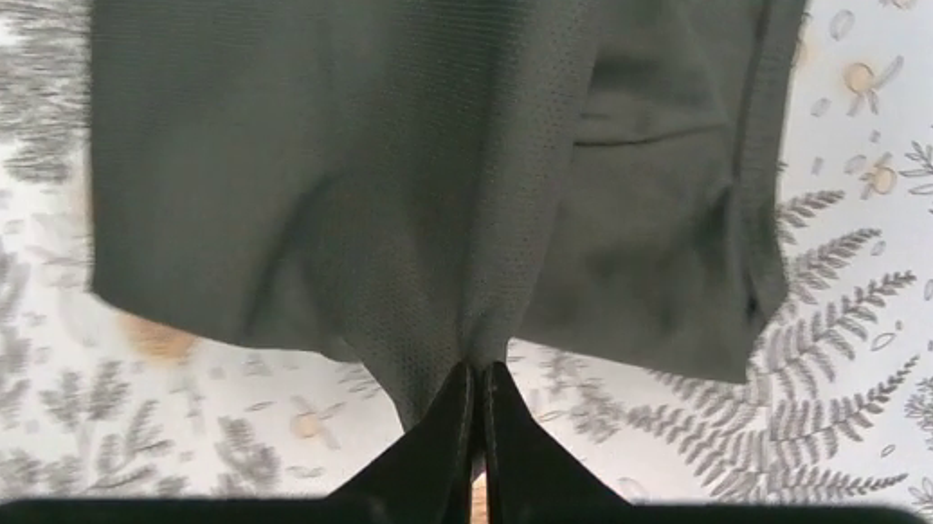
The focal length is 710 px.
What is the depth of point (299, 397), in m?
0.255
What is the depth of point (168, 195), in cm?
23.6
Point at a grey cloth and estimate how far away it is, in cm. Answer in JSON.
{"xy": [384, 197], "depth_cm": 20.7}
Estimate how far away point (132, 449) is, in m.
0.264
